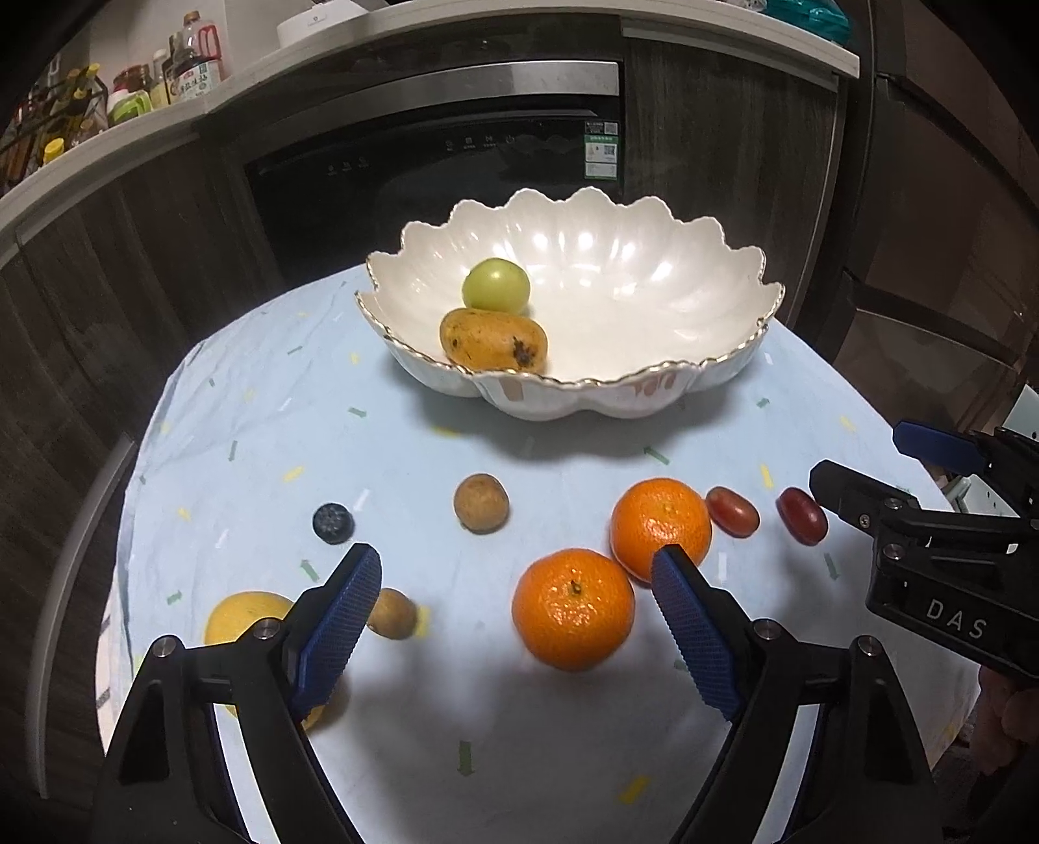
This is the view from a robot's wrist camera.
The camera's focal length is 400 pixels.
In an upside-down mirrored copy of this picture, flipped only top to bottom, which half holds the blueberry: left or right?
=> left
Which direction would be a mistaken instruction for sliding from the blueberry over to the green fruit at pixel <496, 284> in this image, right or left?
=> left
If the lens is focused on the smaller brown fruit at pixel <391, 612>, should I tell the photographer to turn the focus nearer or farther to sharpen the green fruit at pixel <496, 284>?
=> farther
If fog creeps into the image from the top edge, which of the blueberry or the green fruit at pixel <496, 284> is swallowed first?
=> the green fruit
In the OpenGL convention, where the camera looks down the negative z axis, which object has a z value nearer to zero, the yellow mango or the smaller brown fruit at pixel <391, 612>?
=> the smaller brown fruit
